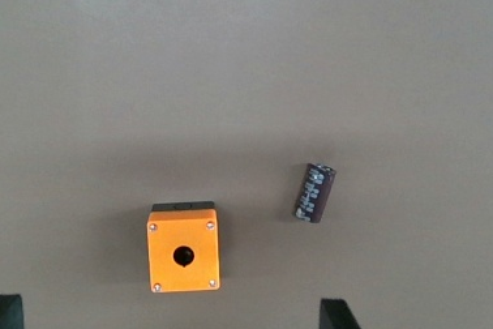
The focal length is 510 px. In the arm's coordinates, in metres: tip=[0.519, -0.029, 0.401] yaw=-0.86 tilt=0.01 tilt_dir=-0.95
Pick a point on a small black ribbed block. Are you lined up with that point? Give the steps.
Small black ribbed block: at (313, 191)
Where the gripper would land: (191, 138)
Gap right in the picture: about 0.133 m
Gap up in the picture: about -0.057 m
Picture right, in the arm's axes = (cos(yaw), sin(yaw)) = (cos(-0.86), sin(-0.86)) = (0.652, -0.758)
Picture up, in the arm's axes = (-sin(yaw), cos(yaw)) = (0.758, 0.652)
Move = gap right * picture right + gap up * picture up = 0.133 * (0.652, -0.758) + (-0.057) * (0.758, 0.652) = (0.044, -0.138) m
New position = tip + move = (0.519, -0.029) + (0.044, -0.138) = (0.563, -0.167) m
Length of the move = sqrt(0.044^2 + (-0.138)^2) = 0.145 m
Lined up (within 0.02 m)? 0.145 >= 0.02, so no
